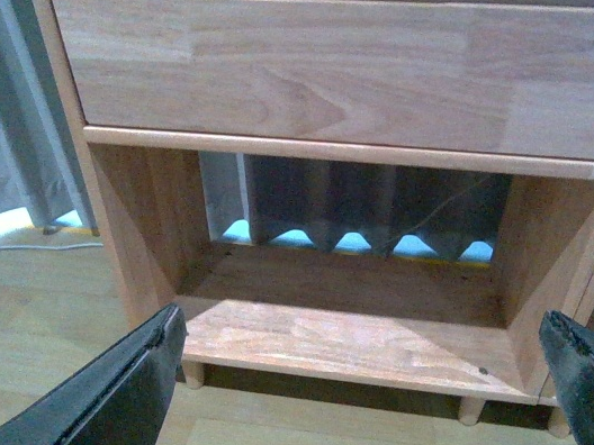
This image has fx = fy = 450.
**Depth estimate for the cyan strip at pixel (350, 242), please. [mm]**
974 mm.

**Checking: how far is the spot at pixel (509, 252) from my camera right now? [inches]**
26.5 in.

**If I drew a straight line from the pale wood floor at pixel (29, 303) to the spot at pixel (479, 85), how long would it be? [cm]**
113.9 cm.

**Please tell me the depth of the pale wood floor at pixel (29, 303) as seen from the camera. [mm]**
1121 mm.

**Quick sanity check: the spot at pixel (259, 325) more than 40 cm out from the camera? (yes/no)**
Yes.

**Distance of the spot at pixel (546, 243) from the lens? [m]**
0.546 m.

